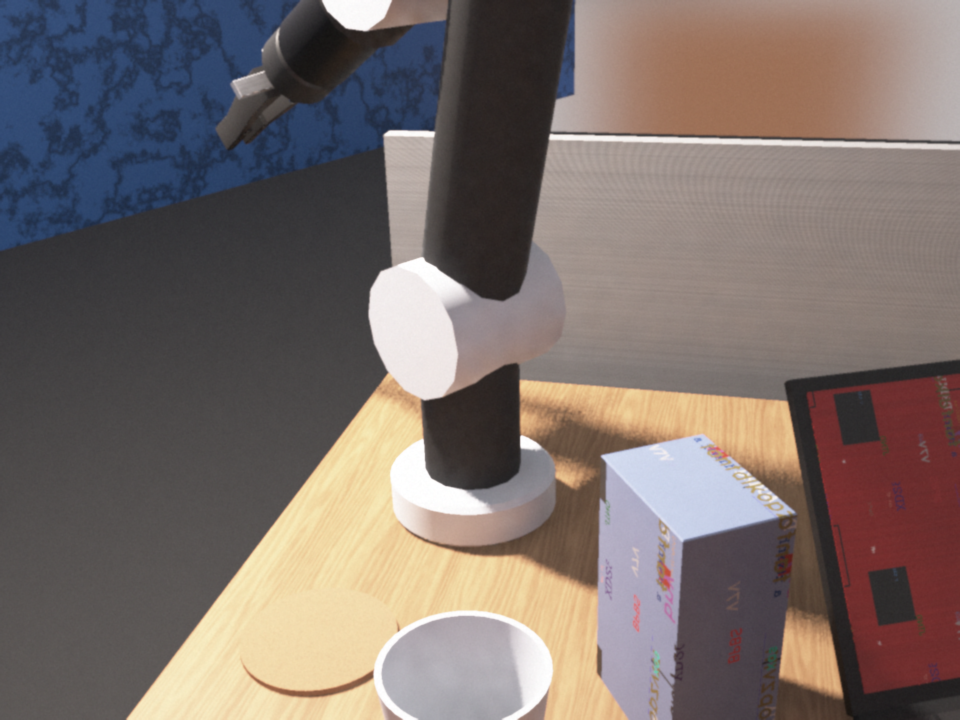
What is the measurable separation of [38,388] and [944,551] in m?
2.363

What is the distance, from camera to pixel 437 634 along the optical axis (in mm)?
543

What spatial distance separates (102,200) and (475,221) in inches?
136.09

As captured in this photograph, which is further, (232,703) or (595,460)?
(595,460)

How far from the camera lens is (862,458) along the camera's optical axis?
24.39 inches

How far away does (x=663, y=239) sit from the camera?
99.4 centimetres

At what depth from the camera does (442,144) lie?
2.188 ft

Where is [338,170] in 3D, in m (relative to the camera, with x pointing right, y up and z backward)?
(-0.600, 0.804, -4.448)

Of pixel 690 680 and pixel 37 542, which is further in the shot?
pixel 37 542

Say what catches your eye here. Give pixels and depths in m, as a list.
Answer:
- coaster (316, 641): 0.673 m

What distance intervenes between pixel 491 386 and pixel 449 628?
0.778 feet

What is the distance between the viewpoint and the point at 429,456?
0.786 meters

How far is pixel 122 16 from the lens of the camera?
3.696m

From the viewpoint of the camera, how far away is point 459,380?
0.713 m

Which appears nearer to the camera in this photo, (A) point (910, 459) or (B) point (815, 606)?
(A) point (910, 459)

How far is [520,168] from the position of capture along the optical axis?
0.662 meters

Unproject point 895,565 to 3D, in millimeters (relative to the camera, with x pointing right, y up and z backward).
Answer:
(242, -120, -610)

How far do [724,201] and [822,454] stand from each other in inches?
15.91
